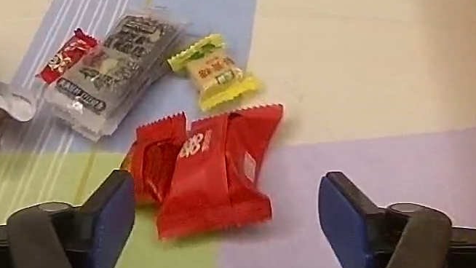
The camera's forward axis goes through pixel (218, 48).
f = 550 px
Tell me the coordinates of the yellow candy in the camera's frame of reference, where the axes are x right, y down, z forward, in millimeters.
Answer:
[-5, 10, 271]
in camera coordinates (x right, y down, z forward), what is the position of the red packets? use millimeters.
Answer:
[-7, 44, 215]
how far is the grey sachet from the camera along each axis (x right, y down, z forward)? give three numbers in millimeters.
Answer:
[-54, 10, 273]
Output the position of the small red sweet relative to the camera: x, y, z in millimeters, axes x right, y down, z forward.
Answer:
[-89, 1, 297]
